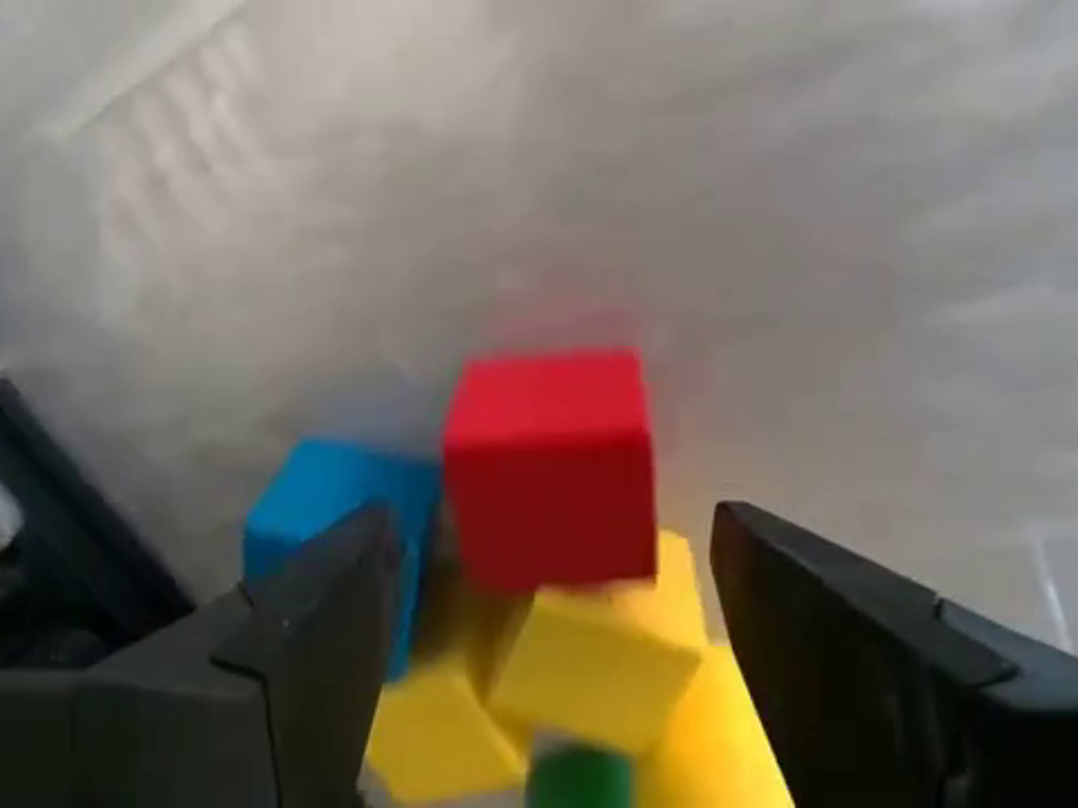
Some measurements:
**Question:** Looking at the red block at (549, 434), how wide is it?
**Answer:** about 1.2 inches

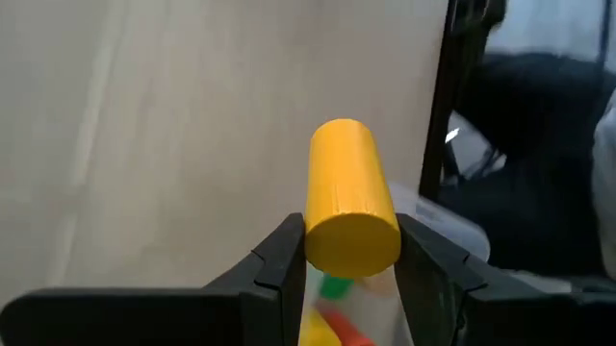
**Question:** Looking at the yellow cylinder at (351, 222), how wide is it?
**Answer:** about 1.1 inches

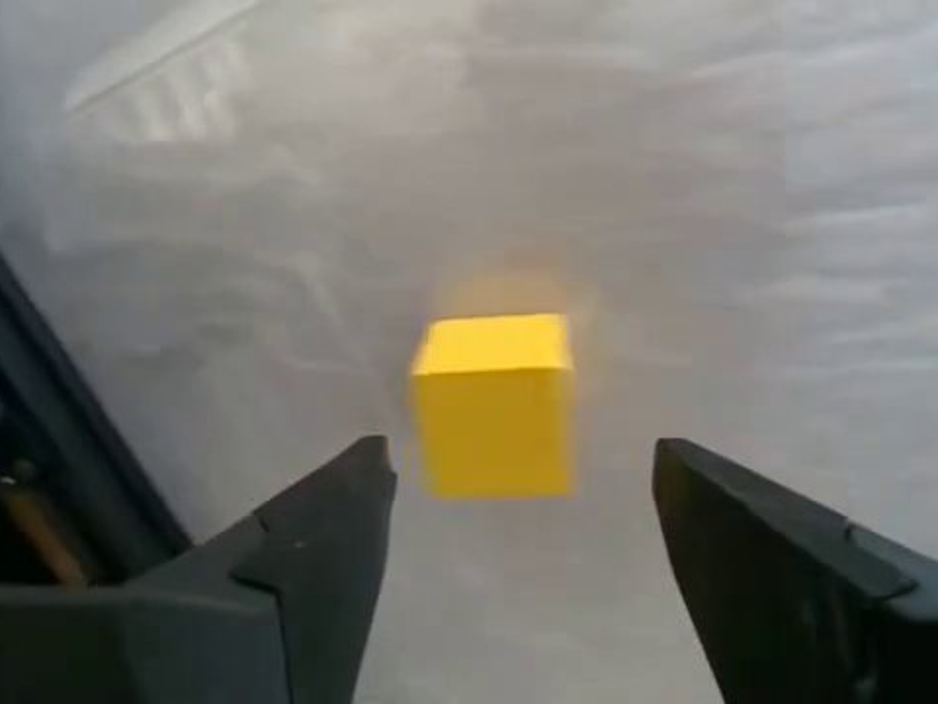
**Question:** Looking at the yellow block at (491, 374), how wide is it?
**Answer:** about 1.2 inches

